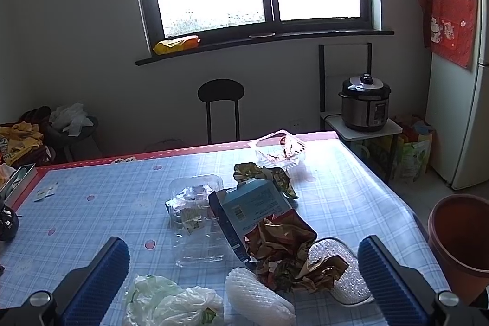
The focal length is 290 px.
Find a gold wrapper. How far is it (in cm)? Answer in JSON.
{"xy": [245, 171], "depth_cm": 60.6}
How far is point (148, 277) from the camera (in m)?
0.412
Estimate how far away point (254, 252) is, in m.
0.463
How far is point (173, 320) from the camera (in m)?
0.353
